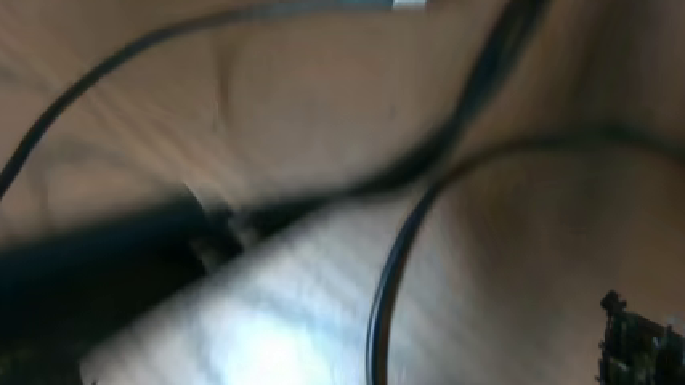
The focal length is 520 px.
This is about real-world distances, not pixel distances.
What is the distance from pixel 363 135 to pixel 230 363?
4.64 inches

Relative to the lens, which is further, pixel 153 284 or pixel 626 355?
pixel 153 284

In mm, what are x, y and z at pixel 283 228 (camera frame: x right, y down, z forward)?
(-27, 16, 231)

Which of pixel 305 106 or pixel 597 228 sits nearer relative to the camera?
pixel 597 228

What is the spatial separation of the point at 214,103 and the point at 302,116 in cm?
4.5

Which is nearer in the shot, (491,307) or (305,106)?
(491,307)

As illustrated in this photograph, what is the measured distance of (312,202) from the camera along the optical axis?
0.229 meters

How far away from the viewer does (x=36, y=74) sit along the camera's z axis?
27.0 cm

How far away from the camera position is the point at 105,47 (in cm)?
26.0

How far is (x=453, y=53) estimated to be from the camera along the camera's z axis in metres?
0.218

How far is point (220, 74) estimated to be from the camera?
24.4 centimetres

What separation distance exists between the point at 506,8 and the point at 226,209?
0.486 feet

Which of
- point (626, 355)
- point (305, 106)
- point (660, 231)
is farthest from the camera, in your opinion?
point (305, 106)

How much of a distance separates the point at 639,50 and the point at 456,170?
0.082 metres

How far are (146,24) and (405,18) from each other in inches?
5.07

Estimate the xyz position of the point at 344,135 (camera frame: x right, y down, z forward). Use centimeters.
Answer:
(0.0, -2.5, 22.7)

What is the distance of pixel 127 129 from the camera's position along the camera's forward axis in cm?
25.4

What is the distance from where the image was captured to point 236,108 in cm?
24.0

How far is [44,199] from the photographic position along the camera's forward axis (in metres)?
0.264

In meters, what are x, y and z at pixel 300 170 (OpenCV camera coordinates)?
(-0.019, -0.010, 0.231)

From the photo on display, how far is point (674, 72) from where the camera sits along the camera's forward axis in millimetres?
198

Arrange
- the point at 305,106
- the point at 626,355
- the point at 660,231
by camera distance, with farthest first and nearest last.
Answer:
the point at 305,106 > the point at 660,231 > the point at 626,355

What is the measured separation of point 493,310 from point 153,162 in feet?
0.552
